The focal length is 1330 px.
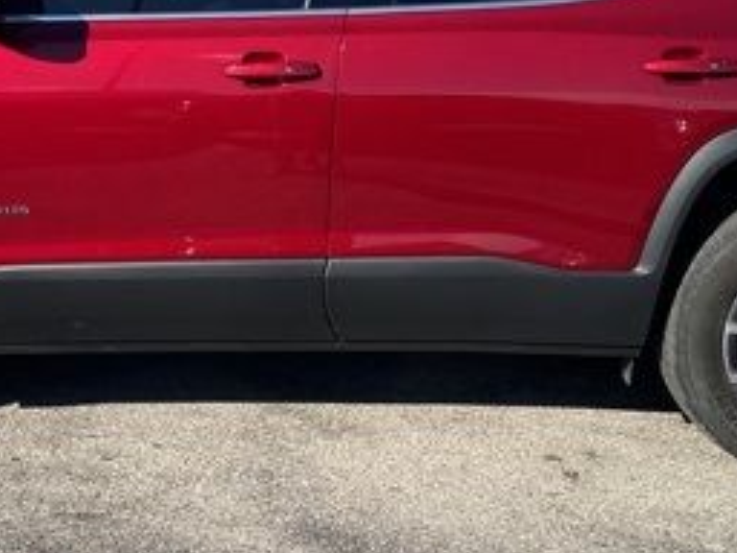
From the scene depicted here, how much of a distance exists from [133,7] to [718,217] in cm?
180

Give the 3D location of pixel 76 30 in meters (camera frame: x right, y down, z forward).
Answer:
(-0.81, -0.68, 3.58)

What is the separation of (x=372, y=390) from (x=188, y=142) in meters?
1.27

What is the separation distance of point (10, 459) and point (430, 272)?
52.6 inches

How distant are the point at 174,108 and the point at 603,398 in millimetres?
1808

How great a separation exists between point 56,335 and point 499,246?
1276 mm

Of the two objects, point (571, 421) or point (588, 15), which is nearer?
point (588, 15)

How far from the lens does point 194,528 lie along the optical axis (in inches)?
139

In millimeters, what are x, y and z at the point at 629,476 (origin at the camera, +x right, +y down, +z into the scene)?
(737, 560, 3909)

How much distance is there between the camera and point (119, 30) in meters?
3.58

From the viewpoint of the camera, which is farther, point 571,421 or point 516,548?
point 571,421

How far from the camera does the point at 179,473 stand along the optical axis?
3.82m

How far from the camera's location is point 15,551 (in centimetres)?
338

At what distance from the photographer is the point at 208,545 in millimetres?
3444

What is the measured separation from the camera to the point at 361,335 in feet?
12.7

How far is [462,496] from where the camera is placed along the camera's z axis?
3.74 metres

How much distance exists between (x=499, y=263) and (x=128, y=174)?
3.47 ft

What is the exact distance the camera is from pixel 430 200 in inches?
145

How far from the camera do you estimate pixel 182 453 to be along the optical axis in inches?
156

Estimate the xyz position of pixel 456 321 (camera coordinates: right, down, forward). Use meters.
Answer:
(0.25, 0.12, 3.81)
